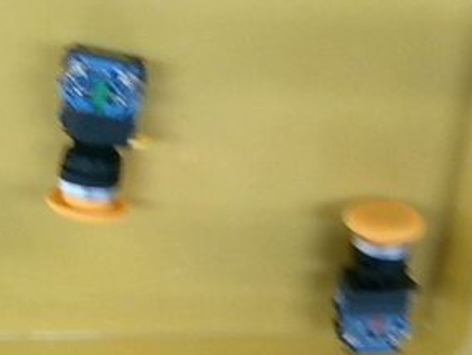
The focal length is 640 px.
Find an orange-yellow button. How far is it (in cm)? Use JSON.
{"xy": [388, 222], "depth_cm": 32.6}
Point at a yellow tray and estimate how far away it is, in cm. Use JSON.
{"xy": [347, 23], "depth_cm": 30.0}
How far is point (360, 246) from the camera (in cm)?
32.3
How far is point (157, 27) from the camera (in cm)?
29.6
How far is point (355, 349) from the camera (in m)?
0.352
